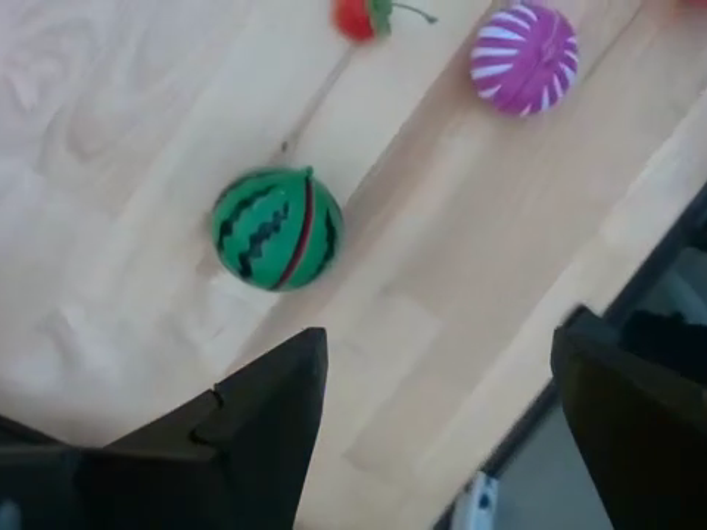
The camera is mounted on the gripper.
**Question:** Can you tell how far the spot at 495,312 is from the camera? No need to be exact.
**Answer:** 12 in from the camera.

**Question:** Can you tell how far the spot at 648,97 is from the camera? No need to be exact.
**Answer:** 11 in from the camera.

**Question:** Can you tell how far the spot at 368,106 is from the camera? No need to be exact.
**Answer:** 10 in from the camera.

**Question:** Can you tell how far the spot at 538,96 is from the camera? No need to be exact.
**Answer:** 9 in from the camera.

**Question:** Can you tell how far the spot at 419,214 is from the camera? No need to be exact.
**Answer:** 11 in from the camera.

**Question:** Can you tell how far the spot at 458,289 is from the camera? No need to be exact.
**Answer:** 12 in from the camera.

